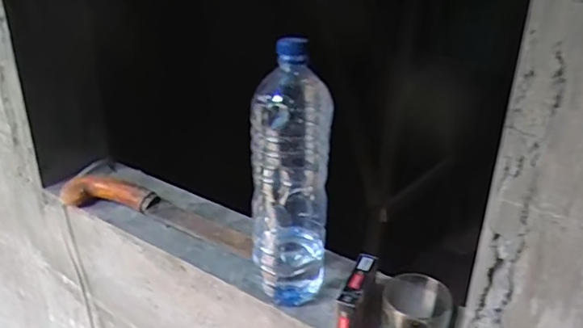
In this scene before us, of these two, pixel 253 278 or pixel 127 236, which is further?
pixel 127 236

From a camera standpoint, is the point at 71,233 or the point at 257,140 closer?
the point at 257,140

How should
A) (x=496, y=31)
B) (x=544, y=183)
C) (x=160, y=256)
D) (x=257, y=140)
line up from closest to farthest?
(x=544, y=183)
(x=496, y=31)
(x=257, y=140)
(x=160, y=256)

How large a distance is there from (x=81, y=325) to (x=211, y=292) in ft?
1.38

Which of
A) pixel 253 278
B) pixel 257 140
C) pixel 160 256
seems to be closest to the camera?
pixel 257 140

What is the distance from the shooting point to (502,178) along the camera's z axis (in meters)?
0.44

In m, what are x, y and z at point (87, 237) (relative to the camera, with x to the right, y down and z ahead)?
(-0.326, 0.117, 0.883)

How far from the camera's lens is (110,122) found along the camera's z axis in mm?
957

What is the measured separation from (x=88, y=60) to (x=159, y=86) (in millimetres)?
143

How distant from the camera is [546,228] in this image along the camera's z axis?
0.43m

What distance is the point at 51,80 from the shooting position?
0.86 meters

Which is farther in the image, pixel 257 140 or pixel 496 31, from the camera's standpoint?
pixel 257 140

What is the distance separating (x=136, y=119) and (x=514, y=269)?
0.65 meters

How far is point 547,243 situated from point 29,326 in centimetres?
112.2

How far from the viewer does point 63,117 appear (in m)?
0.91

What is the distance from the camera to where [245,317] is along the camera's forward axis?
71.9cm

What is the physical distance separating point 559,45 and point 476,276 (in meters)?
0.21

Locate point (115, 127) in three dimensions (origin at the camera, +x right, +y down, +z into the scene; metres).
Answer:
(-0.305, -0.064, 0.957)

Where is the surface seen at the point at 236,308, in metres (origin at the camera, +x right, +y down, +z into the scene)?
(-0.072, 0.188, 0.722)

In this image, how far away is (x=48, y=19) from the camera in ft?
2.68

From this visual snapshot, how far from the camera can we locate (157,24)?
0.77 metres

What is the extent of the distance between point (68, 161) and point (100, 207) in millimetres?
136

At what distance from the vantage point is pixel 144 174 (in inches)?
38.32
